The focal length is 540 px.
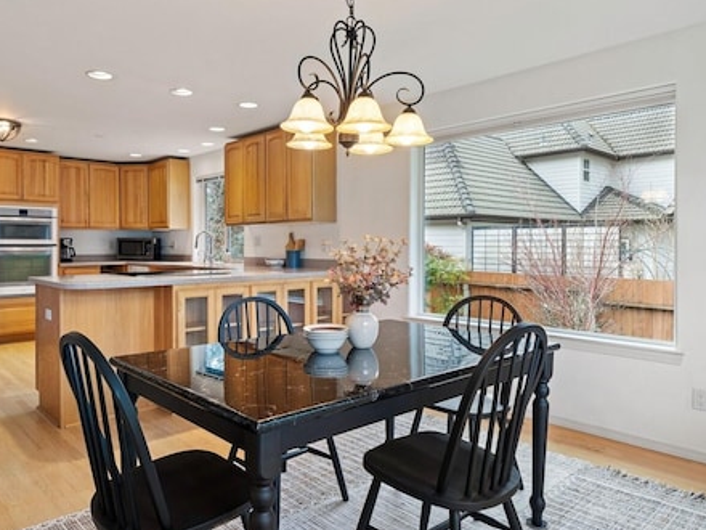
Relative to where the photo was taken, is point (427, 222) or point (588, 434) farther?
point (427, 222)

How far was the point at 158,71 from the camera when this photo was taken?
332 cm

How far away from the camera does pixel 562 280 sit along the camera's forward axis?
3.57m

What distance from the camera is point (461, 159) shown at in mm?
4042

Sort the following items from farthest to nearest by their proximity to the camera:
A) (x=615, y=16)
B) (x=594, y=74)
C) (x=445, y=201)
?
(x=445, y=201) → (x=594, y=74) → (x=615, y=16)

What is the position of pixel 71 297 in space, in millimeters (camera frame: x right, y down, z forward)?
(-1741, 203, 3194)

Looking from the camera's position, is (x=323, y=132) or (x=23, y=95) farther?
(x=23, y=95)

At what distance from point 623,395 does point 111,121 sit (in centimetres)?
441

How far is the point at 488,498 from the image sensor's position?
160 cm

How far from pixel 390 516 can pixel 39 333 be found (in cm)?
266

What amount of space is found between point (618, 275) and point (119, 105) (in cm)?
373

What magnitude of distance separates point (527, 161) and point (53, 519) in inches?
133

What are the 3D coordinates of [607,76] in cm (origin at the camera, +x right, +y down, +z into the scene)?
(144, -108, 318)

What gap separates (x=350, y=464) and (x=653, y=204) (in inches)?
87.8

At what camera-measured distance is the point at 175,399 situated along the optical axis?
1570mm

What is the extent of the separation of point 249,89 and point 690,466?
135 inches

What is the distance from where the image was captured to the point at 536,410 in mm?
2161

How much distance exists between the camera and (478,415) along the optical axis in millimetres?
1584

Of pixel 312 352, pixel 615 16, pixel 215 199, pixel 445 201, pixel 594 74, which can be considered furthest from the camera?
pixel 215 199

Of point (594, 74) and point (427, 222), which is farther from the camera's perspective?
point (427, 222)

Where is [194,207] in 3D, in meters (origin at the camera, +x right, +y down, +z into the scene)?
(-2.01, -0.72, 6.67)

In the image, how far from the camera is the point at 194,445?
3017mm

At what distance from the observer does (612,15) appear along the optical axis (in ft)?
8.92
